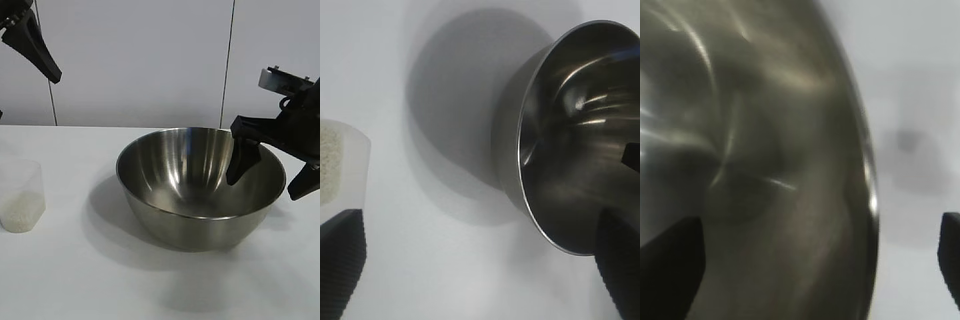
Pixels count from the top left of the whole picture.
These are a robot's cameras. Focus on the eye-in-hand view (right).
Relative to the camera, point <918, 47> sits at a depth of 0.19 m.
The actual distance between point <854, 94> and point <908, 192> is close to 0.07 m.
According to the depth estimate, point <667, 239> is 0.10 m from the camera.
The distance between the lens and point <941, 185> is 0.19 m.
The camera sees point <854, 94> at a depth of 0.20 m.
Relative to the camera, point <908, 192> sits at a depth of 0.19 m.
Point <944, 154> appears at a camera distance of 0.19 m.
